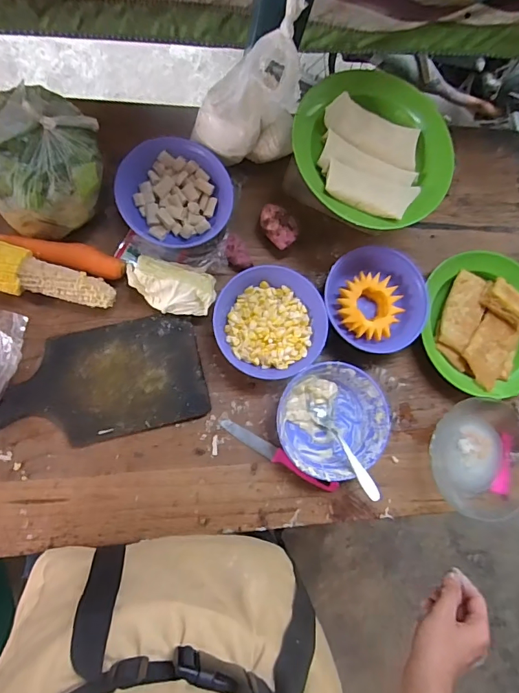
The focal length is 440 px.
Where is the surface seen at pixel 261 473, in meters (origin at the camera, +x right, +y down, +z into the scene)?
(0.002, 0.171, 0.598)

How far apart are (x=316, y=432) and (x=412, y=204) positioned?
33.3 centimetres

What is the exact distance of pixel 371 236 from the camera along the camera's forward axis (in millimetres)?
700

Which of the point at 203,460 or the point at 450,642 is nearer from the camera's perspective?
the point at 450,642

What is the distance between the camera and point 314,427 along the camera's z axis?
24.23 inches

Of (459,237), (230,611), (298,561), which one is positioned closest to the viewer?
(230,611)

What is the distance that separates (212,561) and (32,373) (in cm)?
31.8

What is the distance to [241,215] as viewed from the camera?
65.6cm

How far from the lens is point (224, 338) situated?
0.586 metres

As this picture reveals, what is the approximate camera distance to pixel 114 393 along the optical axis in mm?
568

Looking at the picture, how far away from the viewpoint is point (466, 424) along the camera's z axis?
663mm

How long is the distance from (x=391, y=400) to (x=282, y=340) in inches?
7.68

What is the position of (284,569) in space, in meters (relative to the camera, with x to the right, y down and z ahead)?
(0.029, 0.258, 0.514)

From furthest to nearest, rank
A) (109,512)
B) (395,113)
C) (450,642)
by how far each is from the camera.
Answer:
(395,113) → (109,512) → (450,642)

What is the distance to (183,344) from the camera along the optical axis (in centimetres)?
58.9

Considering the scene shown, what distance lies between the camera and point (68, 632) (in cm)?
34.9

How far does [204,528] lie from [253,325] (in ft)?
0.893

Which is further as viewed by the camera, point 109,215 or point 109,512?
point 109,215

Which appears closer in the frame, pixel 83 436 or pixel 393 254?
pixel 83 436

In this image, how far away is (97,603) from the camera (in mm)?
370

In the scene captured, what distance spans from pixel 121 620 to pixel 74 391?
0.295 metres

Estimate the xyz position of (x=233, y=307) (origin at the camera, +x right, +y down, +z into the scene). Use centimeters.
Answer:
(-3.5, -5.4, 60.9)

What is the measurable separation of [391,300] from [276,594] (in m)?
0.410
